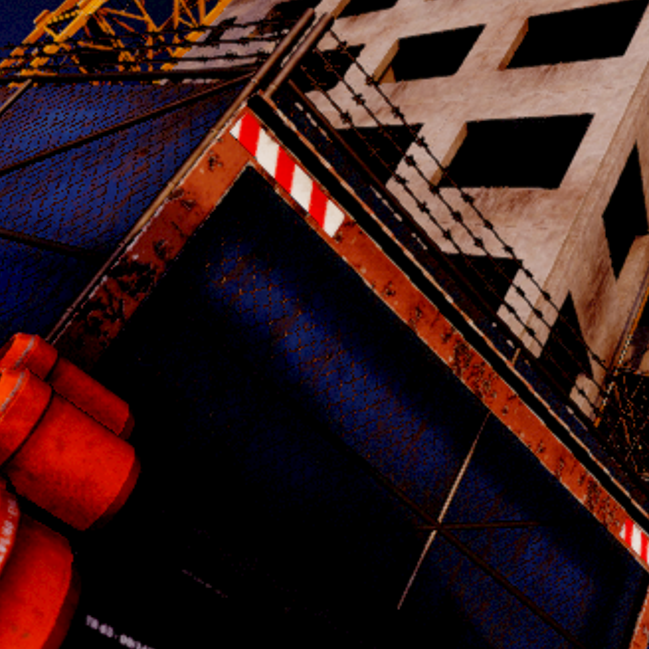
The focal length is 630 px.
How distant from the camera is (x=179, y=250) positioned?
7.04ft

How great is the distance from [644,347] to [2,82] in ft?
60.5

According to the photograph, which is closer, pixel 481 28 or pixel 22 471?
pixel 22 471

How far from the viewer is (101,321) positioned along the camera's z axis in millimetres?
1981

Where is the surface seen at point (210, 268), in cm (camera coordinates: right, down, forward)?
(-48, -24, 261)

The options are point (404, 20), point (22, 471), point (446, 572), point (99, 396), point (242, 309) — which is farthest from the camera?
point (404, 20)

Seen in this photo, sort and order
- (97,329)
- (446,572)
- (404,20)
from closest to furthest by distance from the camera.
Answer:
(97,329) → (446,572) → (404,20)

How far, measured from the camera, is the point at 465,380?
296 cm

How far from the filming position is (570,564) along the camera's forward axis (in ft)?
13.0

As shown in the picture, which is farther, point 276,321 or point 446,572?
point 446,572

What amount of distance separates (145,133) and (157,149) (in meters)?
0.16

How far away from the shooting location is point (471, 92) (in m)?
15.8

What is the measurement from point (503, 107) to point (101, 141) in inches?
530

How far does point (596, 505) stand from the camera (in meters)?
3.52

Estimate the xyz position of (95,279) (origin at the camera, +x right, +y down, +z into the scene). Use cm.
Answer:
(-85, -17, 229)

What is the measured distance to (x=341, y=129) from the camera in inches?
691

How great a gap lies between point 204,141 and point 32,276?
3.07 feet

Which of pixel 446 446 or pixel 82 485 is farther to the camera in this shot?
pixel 446 446

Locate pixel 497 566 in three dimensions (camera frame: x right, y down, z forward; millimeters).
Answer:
(930, 1322, 3532)

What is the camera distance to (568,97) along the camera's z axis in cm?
1404

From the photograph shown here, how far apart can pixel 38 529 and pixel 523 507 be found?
334 cm

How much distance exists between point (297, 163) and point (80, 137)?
1.31 m

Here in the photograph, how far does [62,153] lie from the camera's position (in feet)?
10.6
